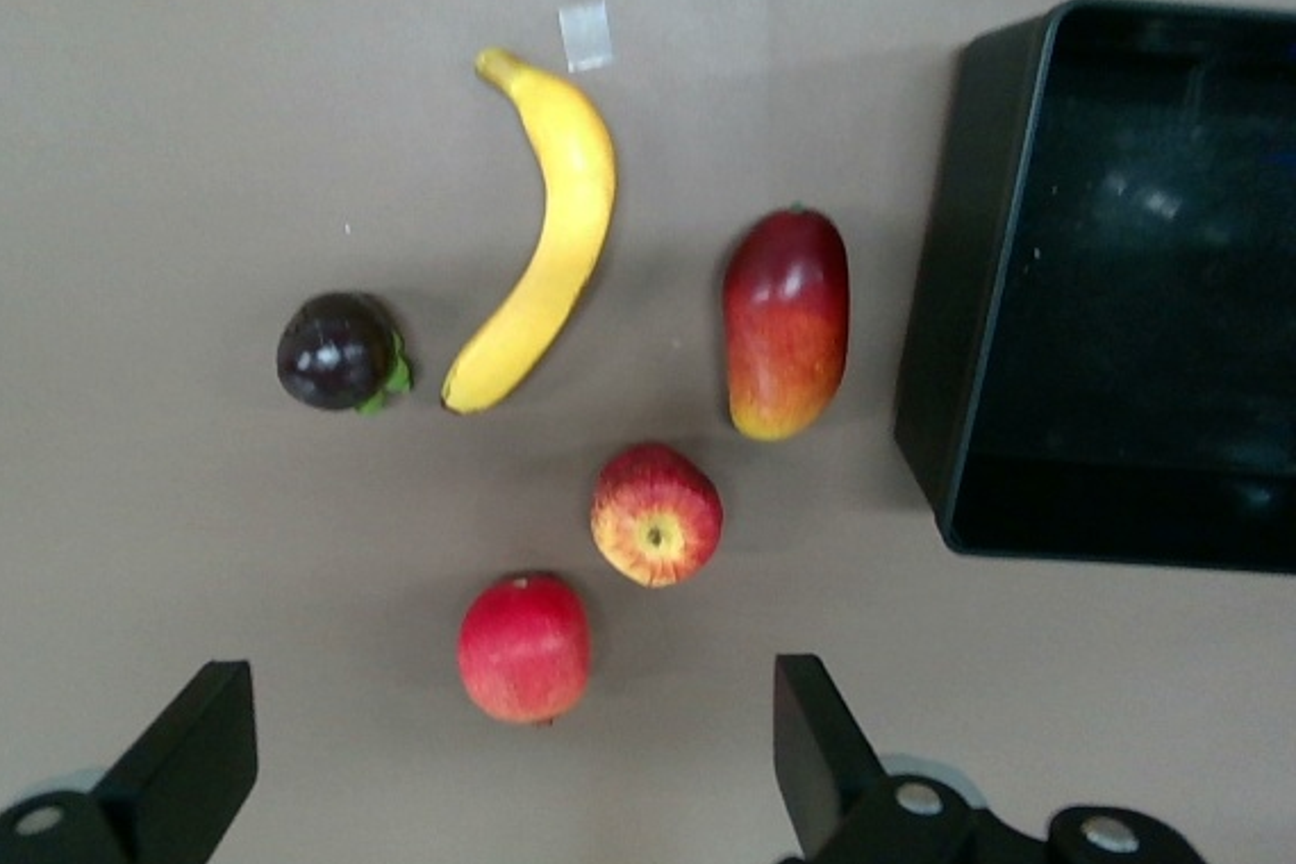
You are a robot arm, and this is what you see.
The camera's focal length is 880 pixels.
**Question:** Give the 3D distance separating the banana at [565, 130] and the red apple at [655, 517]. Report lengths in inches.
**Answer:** 7.8 inches

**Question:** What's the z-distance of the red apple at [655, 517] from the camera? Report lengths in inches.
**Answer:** 17.8 inches

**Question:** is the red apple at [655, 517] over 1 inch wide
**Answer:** yes

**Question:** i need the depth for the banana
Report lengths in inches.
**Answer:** 16.9 inches

